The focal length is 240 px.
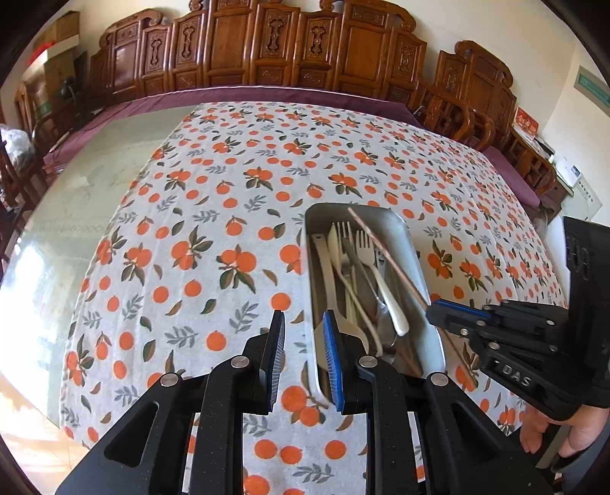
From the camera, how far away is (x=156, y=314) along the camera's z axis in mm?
215

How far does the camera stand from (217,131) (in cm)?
42.6

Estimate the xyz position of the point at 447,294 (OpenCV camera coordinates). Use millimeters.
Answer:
(193, 48, 274)

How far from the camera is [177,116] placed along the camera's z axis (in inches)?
18.61

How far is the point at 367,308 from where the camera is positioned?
0.250m

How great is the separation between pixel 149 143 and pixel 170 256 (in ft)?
1.124

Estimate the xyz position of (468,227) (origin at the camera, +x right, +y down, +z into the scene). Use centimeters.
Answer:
(30.5, -5.8, 35.8)

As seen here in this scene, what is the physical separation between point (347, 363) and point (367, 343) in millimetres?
134

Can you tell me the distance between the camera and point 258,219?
0.303m

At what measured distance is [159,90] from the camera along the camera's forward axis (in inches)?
35.15

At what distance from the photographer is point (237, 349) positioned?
0.693ft

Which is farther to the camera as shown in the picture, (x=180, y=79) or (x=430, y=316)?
(x=180, y=79)

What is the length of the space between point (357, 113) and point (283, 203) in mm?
450

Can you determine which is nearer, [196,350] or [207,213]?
[196,350]

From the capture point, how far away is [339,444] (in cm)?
16.9

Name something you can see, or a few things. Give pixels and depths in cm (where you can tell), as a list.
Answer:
- tablecloth (229,213): 30.2 cm
- glass-topped table (95,183)
- metal tray (399,244): 26.7 cm

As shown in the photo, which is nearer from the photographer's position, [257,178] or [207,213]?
[207,213]

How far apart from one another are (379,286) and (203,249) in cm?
20.9
